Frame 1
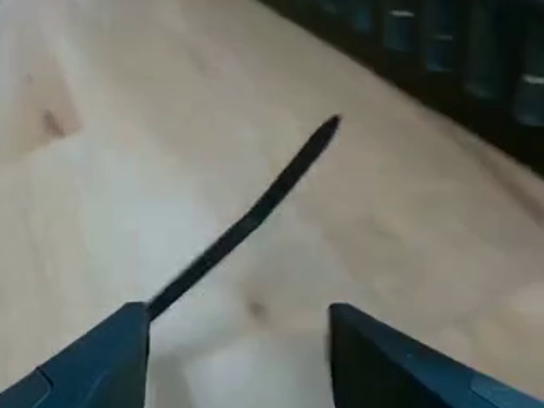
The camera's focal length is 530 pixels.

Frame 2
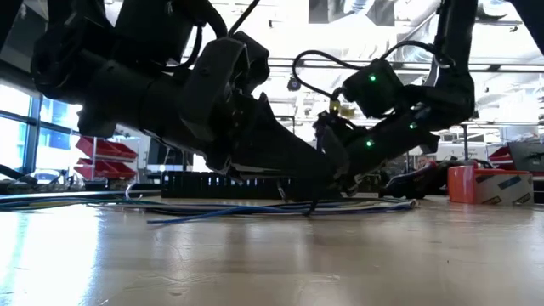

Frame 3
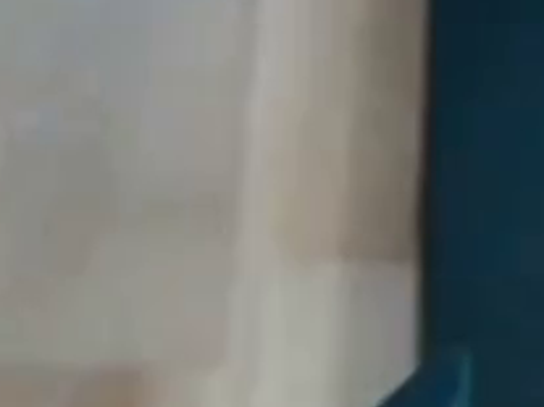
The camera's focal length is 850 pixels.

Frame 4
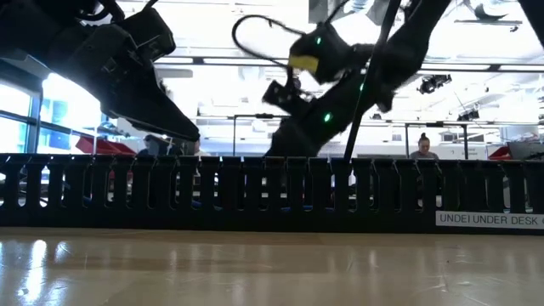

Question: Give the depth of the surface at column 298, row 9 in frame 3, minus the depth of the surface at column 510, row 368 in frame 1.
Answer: 8.4 centimeters

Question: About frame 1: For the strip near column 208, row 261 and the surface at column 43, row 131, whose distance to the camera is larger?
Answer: the surface at column 43, row 131

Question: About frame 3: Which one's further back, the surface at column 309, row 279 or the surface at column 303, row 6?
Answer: the surface at column 303, row 6

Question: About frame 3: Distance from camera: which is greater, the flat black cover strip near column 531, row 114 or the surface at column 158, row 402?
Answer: the flat black cover strip near column 531, row 114

